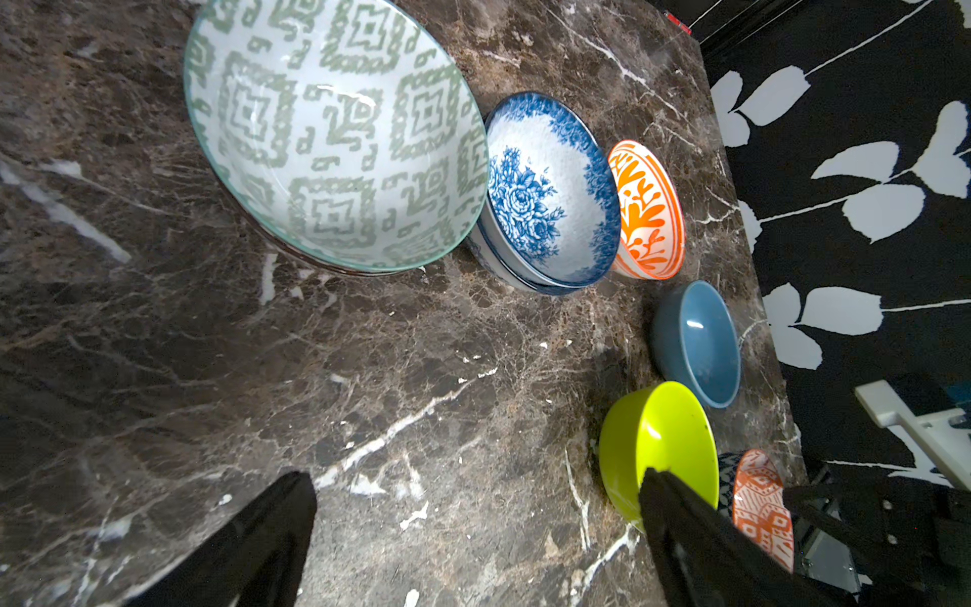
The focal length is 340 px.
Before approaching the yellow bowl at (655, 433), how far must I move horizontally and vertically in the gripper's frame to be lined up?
right: 6 inches, then down: 6 inches

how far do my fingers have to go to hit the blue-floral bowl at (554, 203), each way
right: 2 inches, then up: 1 inch, then forward: 8 inches

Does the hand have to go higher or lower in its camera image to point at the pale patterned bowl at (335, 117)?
up

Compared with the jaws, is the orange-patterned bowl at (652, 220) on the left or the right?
right

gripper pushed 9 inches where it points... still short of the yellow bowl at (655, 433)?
no

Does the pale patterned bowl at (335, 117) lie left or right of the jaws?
left

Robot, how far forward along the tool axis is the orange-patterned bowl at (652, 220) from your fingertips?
9 inches

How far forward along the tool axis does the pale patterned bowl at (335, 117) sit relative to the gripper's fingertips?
5 inches

